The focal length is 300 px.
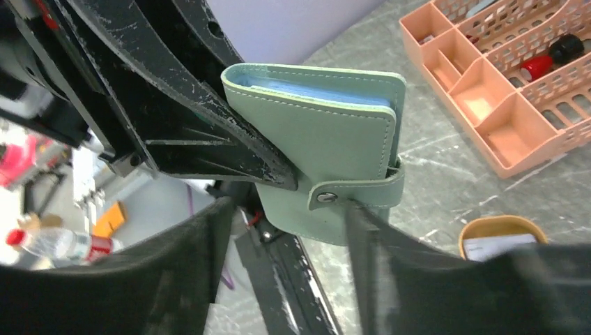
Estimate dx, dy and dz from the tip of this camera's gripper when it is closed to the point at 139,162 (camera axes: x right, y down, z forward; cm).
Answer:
(-8.2, -2.1, 1.5)

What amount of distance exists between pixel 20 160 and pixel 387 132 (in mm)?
1490

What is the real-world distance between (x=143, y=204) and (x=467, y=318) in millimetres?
887

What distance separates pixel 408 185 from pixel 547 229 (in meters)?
0.199

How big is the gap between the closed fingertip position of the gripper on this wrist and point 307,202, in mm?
11

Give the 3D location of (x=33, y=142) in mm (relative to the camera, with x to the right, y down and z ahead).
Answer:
(-1052, -92, 1174)

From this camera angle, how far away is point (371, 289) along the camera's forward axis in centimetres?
9.2

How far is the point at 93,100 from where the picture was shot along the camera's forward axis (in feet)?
0.467

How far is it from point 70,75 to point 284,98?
95 mm

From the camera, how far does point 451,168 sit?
19.96 inches

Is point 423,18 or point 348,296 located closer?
point 348,296

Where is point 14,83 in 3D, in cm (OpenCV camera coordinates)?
(-20.2, -5.8, 21.1)

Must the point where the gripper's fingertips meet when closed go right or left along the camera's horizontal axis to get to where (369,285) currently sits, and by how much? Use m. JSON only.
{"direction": "right", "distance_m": 0.027}

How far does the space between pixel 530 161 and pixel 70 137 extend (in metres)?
0.660

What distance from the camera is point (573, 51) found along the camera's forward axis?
0.463 metres

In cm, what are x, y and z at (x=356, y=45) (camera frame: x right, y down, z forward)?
(13.0, -28.2, 70.4)

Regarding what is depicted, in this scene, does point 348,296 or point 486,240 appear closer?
point 486,240

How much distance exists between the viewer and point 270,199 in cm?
17.7

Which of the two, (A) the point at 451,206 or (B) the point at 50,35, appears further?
(A) the point at 451,206

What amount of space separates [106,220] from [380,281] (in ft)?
3.108

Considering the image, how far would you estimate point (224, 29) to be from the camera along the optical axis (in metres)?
0.642

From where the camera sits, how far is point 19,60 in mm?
163

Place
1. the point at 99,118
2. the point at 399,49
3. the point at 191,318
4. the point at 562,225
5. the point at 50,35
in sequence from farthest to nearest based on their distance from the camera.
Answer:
the point at 399,49 → the point at 562,225 → the point at 99,118 → the point at 50,35 → the point at 191,318

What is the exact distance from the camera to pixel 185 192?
75.9 cm

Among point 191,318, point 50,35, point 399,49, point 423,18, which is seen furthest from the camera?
point 399,49

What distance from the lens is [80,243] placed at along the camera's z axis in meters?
0.702

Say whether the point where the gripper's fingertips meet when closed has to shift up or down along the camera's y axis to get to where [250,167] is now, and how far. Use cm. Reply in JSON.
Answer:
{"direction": "up", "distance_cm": 1.8}
